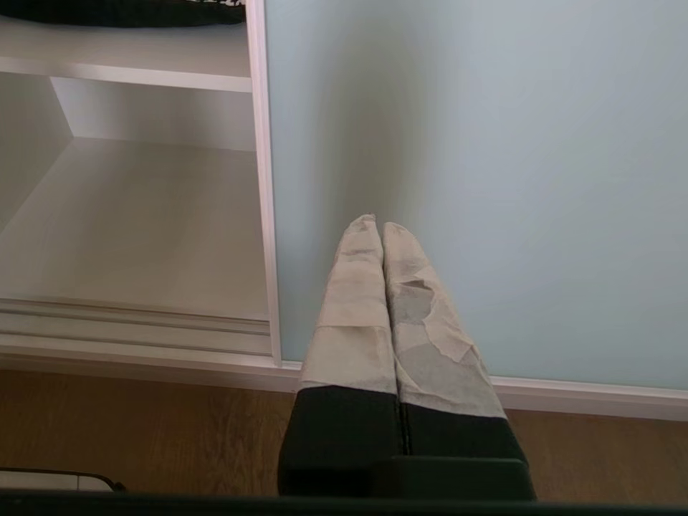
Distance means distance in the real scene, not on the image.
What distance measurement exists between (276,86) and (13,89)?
829 millimetres

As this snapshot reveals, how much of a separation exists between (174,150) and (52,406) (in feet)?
2.173

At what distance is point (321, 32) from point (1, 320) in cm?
82.6

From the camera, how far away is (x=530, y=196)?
1.655ft

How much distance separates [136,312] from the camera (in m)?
0.870

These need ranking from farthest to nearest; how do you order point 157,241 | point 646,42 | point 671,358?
point 157,241 > point 671,358 > point 646,42

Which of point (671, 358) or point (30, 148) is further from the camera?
point (30, 148)

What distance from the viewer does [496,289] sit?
63.1cm

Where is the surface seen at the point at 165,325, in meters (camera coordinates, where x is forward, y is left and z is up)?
(0.854, 0.335, -0.125)

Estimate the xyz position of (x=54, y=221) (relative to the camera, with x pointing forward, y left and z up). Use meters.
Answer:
(0.991, 0.637, 0.079)

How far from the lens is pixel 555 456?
824mm

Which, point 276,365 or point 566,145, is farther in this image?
point 276,365

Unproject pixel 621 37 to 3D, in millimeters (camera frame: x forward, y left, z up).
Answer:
(379, -228, 181)

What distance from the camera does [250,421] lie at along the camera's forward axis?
830 mm

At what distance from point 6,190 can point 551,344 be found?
110.5 centimetres

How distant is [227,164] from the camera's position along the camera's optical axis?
1158 millimetres

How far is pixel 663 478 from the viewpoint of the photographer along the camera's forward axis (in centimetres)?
81.5

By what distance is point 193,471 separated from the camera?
76.4 centimetres

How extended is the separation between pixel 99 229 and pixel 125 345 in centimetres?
30.9

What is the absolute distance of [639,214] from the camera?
0.521 metres

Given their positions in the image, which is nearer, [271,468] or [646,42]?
[646,42]

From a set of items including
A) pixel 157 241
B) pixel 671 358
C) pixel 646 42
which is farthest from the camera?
pixel 157 241

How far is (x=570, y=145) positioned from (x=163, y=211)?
864 millimetres
